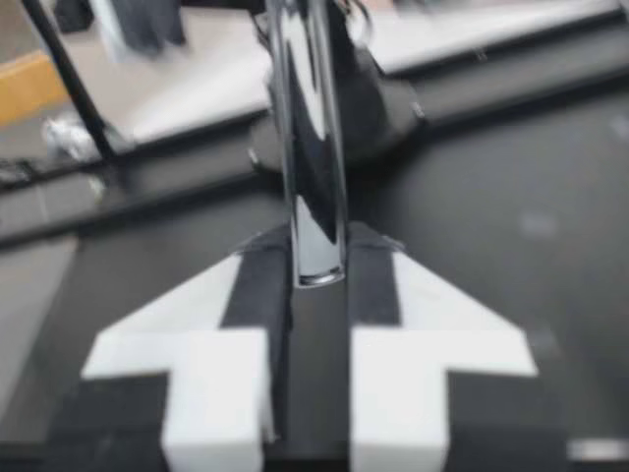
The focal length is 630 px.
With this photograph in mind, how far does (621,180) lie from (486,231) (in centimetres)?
13.0

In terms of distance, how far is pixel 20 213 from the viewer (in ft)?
8.220

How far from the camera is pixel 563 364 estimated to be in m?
0.399

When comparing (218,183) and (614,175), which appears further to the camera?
(218,183)

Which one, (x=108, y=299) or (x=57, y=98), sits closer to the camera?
(x=108, y=299)

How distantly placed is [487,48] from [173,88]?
451mm

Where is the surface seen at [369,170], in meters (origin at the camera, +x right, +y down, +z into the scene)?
(0.063, -0.081, 0.682)

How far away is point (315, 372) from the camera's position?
0.450 meters

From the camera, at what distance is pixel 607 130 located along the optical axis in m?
0.622

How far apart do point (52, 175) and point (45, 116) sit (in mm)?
3267

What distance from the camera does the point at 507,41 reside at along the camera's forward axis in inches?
33.32

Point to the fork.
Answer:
[312,147]

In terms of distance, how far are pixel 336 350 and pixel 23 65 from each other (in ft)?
12.854

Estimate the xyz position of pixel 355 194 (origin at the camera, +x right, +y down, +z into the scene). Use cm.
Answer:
(4.5, -5.3, 64.9)

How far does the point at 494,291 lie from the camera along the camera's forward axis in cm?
47.6

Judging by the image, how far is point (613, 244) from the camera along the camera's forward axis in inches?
19.09

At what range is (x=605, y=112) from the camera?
2.137 ft

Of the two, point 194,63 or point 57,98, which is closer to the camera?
point 194,63
